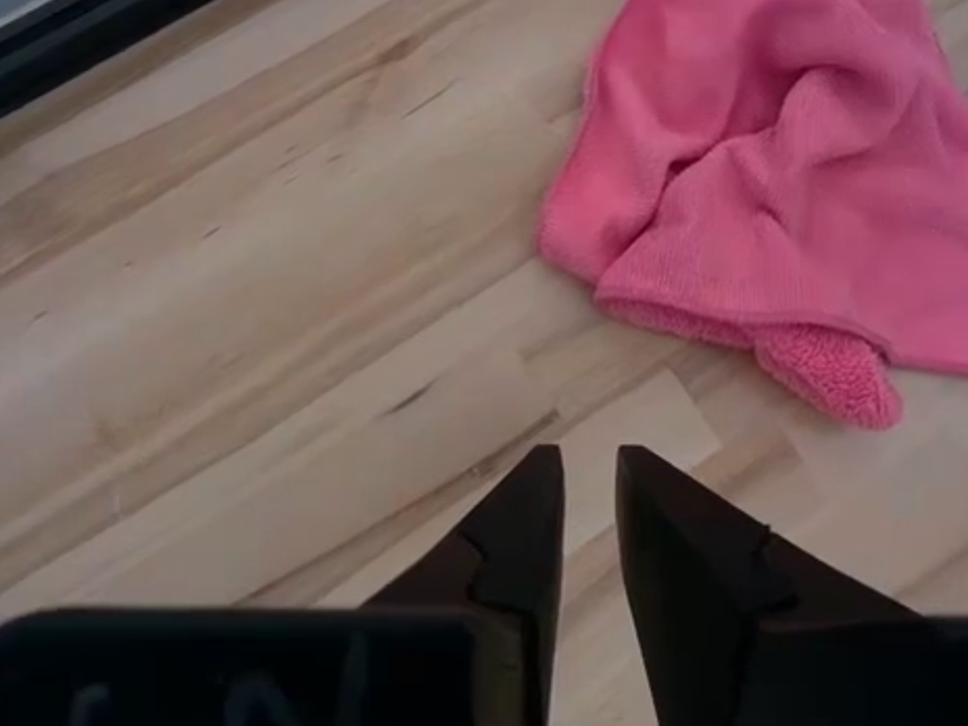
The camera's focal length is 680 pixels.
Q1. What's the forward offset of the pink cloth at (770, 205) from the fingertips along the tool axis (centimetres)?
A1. It's 18.2 centimetres.

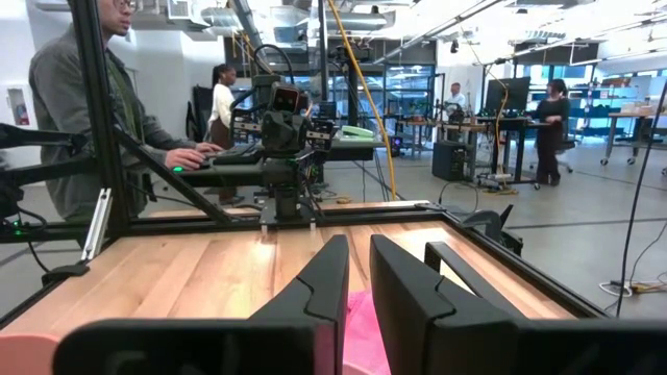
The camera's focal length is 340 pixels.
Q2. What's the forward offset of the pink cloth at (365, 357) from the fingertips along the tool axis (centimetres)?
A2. It's 17.7 centimetres.

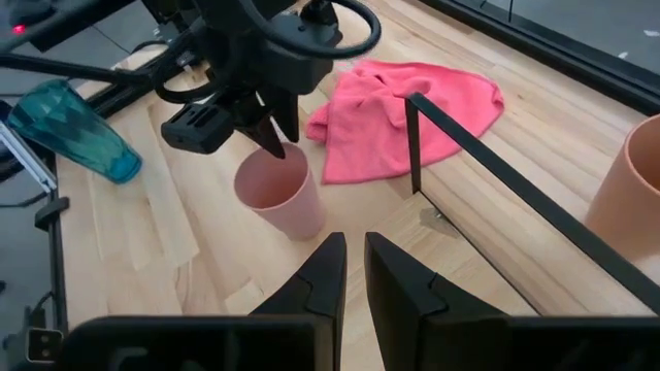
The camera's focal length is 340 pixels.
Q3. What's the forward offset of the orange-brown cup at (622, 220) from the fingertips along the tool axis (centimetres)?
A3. It's 14.5 centimetres.

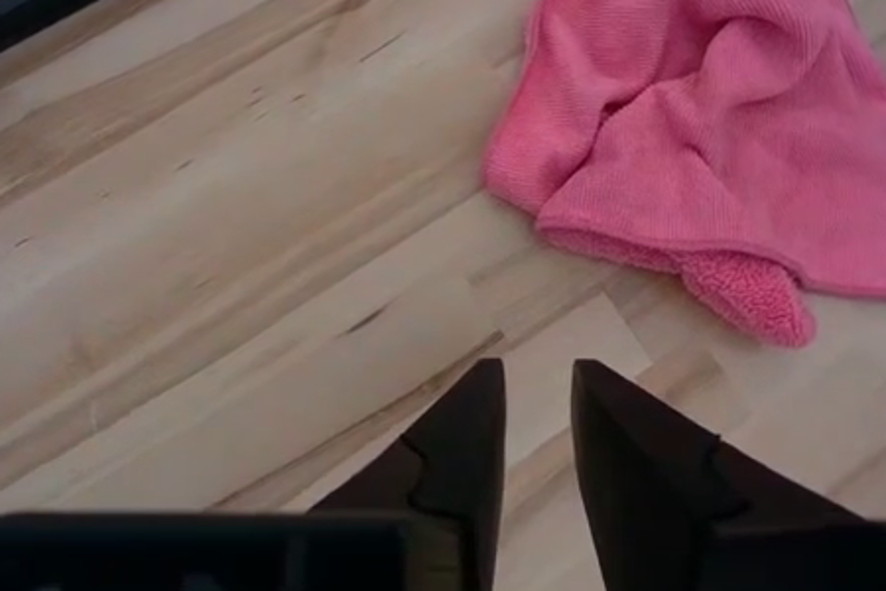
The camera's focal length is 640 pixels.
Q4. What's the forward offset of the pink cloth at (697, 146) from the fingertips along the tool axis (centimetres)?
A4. It's 19.2 centimetres.

